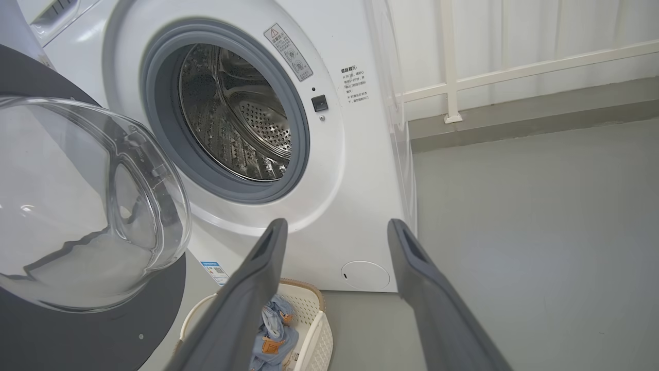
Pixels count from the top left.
Q: Measure the straight-line distance from the spot at (265, 107) to the spot at (384, 325). Measure in cm.
A: 60.9 centimeters
Q: What depth does the camera see the spot at (494, 304) at in cm?
A: 47.7 centimeters
Q: Looking from the camera, how much further away is the spot at (512, 72) than the spot at (384, 325) in cm?
A: 36.6 centimeters
